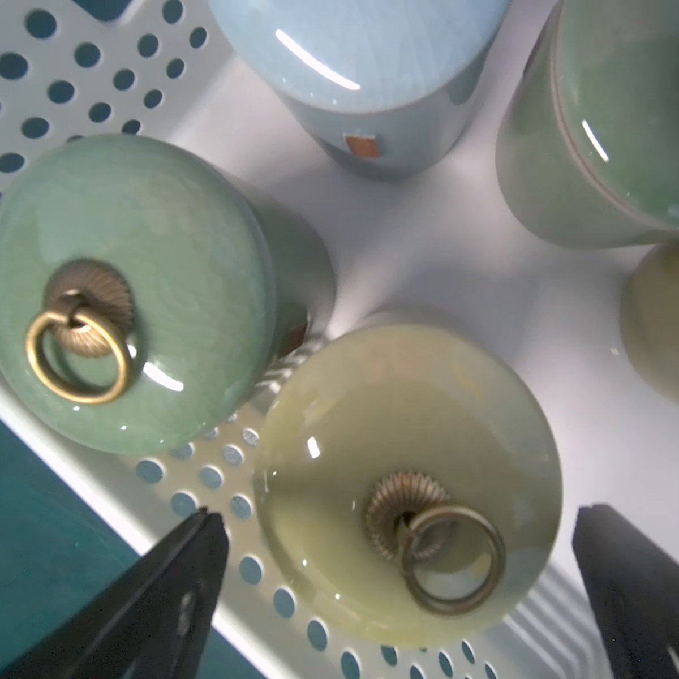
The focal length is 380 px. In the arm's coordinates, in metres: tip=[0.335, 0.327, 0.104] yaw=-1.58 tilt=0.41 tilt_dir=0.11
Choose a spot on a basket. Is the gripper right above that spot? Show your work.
Basket: at (467, 264)
Going straight down, the gripper lands at: (395, 541)
Offset right in the image ≈ 0.028 m
Offset up in the image ≈ 0.073 m
Image right, in the arm's axes = (cos(yaw), sin(yaw)) = (cos(-1.58), sin(-1.58)) = (-0.009, -1.000)
Image up, in the arm's axes = (-sin(yaw), cos(yaw)) = (1.000, -0.009)
Move = offset right * image right + offset up * image up = 0.028 * (-0.009, -1.000) + 0.073 * (1.000, -0.009) = (0.073, -0.029) m
Goal = tip + move = (0.335, 0.327) + (0.073, -0.029) = (0.408, 0.298) m
Length of the move = sqrt(0.073^2 + (-0.029)^2) = 0.079 m
Lined up (within 0.02 m)? 0.079 >= 0.02, so no
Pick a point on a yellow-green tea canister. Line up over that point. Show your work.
Yellow-green tea canister: at (404, 448)
Going straight down, the gripper lands at: (395, 541)
Offset right in the image ≈ 0.002 m
Offset up in the image ≈ 0.024 m
Image right, in the arm's axes = (cos(yaw), sin(yaw)) = (cos(-1.58), sin(-1.58)) = (-0.009, -1.000)
Image up, in the arm's axes = (-sin(yaw), cos(yaw)) = (1.000, -0.009)
Move = offset right * image right + offset up * image up = 0.002 * (-0.009, -1.000) + 0.024 * (1.000, -0.009) = (0.024, -0.002) m
Goal = tip + move = (0.335, 0.327) + (0.024, -0.002) = (0.359, 0.325) m
Length of the move = sqrt(0.024^2 + (-0.002)^2) = 0.024 m
Already lined up (within 0.02 m)? 0.024 >= 0.02, so no
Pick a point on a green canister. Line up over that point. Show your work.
Green canister: at (127, 293)
Going straight down, the gripper lands at: (395, 541)
Offset right in the image ≈ -0.063 m
Offset up in the image ≈ 0.057 m
Image right, in the arm's axes = (cos(yaw), sin(yaw)) = (cos(-1.58), sin(-1.58)) = (-0.009, -1.000)
Image up, in the arm's axes = (-sin(yaw), cos(yaw)) = (1.000, -0.009)
Move = offset right * image right + offset up * image up = -0.063 * (-0.009, -1.000) + 0.057 * (1.000, -0.009) = (0.058, 0.062) m
Goal = tip + move = (0.335, 0.327) + (0.058, 0.062) = (0.393, 0.389) m
Length of the move = sqrt(0.058^2 + 0.062^2) = 0.085 m
Already lined up (within 0.02 m)? 0.085 >= 0.02, so no
